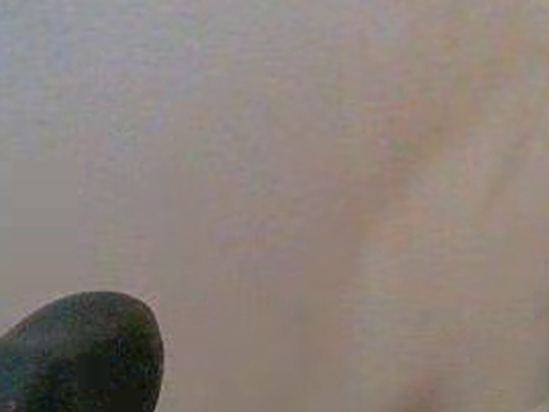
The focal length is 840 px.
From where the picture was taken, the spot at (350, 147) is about 42.6 cm away.
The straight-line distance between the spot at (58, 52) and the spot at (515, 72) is 27.8 cm.
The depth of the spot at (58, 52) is 30.3 cm.
